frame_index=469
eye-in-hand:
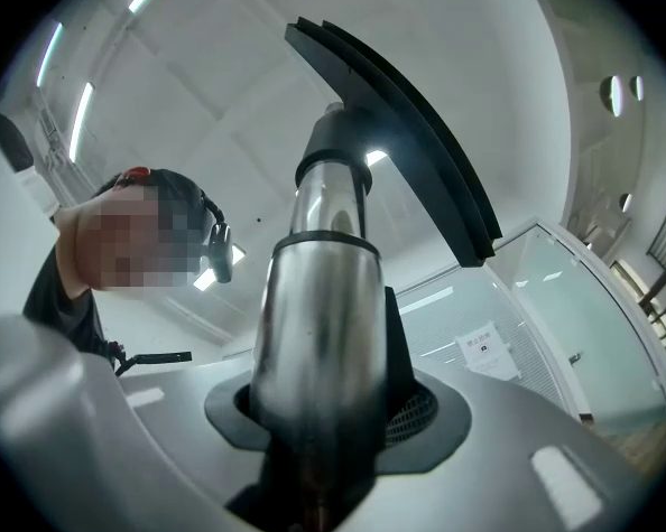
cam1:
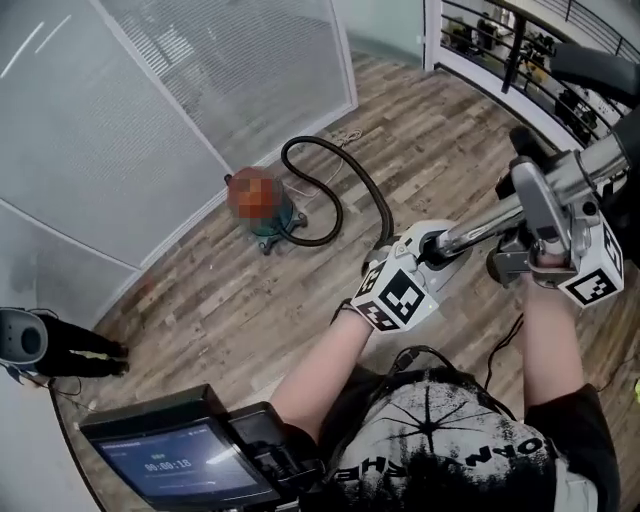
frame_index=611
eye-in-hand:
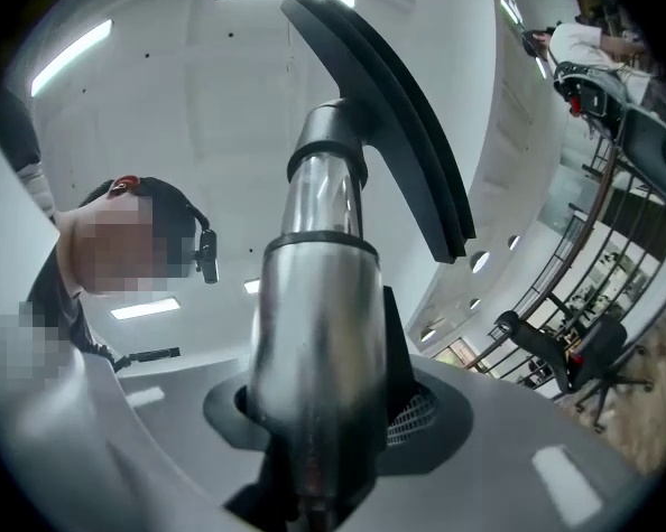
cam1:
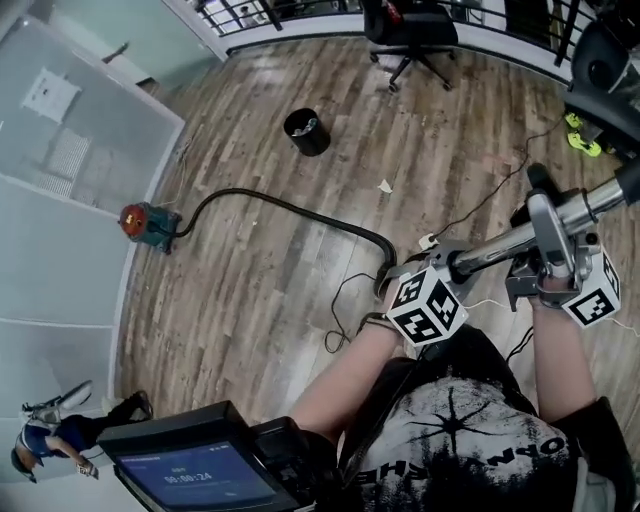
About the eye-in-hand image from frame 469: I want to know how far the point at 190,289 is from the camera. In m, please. 2.77 meters.
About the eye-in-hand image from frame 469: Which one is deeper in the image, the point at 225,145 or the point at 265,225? The point at 265,225.
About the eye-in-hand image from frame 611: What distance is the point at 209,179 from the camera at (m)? 1.74 meters.
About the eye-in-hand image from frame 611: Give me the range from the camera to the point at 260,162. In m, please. 1.91 meters.
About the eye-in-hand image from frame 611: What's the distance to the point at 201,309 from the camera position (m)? 2.59 meters.
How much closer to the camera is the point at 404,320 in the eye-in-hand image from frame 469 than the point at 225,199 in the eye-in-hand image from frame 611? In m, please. 0.50 meters.
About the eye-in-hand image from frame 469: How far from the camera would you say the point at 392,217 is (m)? 2.29 meters.
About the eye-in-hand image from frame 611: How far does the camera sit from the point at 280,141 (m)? 1.87 meters.
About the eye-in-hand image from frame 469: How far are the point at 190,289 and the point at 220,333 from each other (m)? 1.11 meters.
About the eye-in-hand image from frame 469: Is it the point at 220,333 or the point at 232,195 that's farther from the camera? The point at 220,333.
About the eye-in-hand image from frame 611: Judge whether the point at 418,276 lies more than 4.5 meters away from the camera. No.
